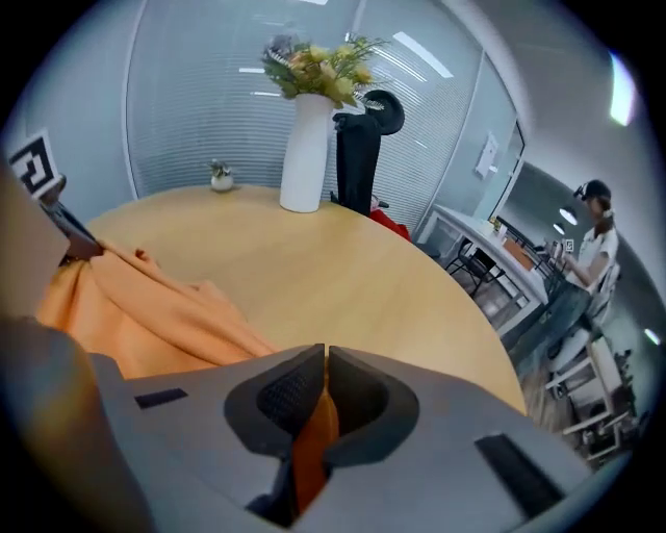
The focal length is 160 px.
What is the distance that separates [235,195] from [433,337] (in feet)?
1.64

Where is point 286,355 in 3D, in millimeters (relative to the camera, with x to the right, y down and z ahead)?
(-27, 55, 91)

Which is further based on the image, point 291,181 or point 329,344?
point 291,181

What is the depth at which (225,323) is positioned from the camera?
0.376 feet

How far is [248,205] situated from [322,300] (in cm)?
28.8

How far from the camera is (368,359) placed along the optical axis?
88mm

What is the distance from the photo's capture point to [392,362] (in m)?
0.08

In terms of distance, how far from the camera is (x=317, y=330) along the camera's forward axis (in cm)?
13.8

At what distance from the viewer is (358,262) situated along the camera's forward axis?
234mm

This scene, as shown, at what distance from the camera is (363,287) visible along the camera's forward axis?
7.67 inches

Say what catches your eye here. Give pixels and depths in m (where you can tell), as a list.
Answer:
- small potted plant (220, 178): 0.329 m
- black chair (360, 147): 0.372 m
- cloth (136, 302)

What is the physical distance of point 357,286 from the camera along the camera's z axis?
0.19 m

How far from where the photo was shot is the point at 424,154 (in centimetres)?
92.6

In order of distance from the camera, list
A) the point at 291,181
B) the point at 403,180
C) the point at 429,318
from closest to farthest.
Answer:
1. the point at 429,318
2. the point at 291,181
3. the point at 403,180

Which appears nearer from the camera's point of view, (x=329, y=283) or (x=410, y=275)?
(x=329, y=283)

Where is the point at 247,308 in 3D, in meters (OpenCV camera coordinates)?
(-0.077, 0.037, 0.136)

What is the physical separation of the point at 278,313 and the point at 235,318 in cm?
3.9

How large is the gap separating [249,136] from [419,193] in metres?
1.31
